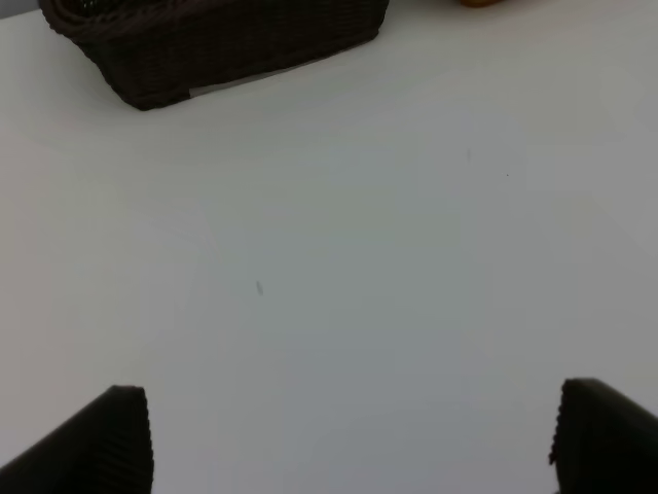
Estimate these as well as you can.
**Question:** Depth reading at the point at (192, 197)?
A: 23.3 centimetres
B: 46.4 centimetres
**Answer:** B

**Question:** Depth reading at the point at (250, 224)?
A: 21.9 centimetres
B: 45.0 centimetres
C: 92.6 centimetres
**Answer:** B

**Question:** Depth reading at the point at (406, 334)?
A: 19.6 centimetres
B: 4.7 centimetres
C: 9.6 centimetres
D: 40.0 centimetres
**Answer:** D

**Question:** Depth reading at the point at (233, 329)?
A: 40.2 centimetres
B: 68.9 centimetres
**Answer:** A

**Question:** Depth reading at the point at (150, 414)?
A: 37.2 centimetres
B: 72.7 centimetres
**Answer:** A

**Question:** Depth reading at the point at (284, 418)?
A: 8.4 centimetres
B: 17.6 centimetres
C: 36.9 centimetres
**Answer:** C

